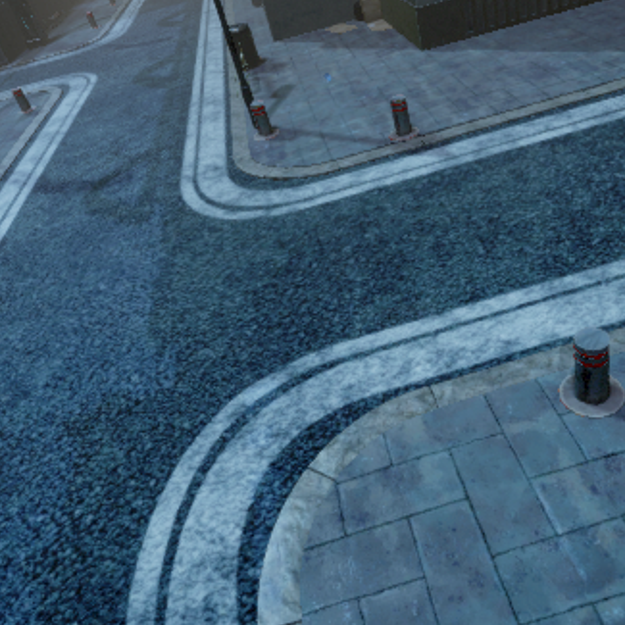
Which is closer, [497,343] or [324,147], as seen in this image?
[497,343]

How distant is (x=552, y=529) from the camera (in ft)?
12.4

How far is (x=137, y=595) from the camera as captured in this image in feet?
14.1

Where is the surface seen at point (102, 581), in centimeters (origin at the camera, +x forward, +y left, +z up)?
(445, 140, -181)

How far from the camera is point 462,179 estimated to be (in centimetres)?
744

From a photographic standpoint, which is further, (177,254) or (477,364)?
(177,254)

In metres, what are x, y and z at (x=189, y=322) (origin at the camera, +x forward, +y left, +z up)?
(6.58, 1.26, -0.07)

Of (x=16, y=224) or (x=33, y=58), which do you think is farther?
(x=33, y=58)

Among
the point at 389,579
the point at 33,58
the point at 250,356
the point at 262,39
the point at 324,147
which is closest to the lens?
the point at 389,579

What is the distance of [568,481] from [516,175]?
4.30 meters

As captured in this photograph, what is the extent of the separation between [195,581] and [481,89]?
26.9ft

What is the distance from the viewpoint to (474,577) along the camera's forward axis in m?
3.69

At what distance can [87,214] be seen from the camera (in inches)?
374

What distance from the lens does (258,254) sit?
729 cm

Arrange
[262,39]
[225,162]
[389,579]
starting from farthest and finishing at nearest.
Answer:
[262,39] → [225,162] → [389,579]

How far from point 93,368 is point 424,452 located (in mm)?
3586

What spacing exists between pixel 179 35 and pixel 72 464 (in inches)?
655

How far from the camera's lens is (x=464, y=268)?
606cm

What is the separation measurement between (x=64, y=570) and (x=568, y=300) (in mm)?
4480

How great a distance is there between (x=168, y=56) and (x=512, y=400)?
15.4 metres

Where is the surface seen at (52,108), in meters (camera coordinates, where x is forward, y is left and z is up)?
(15.21, 6.30, 5.05)

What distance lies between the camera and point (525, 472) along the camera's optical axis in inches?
162

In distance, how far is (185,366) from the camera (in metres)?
6.02
